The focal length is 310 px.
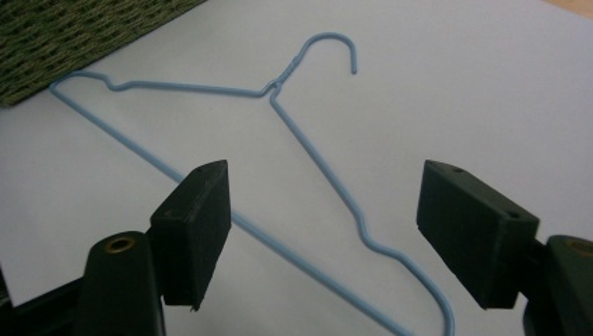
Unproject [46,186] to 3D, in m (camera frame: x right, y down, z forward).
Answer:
(-0.201, 0.016, 0.244)

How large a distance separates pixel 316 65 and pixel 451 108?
0.12m

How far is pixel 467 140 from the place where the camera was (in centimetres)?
23.0

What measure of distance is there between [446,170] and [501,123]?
0.19 metres

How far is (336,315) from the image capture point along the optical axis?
0.18 metres

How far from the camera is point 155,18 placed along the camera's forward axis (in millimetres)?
319

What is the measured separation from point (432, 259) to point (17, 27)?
0.37m

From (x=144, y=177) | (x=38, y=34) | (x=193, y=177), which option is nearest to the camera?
(x=193, y=177)

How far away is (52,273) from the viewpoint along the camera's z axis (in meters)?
0.21

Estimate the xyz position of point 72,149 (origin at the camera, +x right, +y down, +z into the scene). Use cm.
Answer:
(-19.3, -1.6, 26.0)

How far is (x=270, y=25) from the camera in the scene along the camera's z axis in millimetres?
312

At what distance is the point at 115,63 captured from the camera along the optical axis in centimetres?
30.5

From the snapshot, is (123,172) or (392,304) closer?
(392,304)

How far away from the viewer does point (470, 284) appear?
7.8 cm

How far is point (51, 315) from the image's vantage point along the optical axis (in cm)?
6.0

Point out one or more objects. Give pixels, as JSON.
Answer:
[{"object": "hanger", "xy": [308, 149]}]

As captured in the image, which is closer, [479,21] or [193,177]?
[193,177]

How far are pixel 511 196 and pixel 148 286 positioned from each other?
23.1 cm
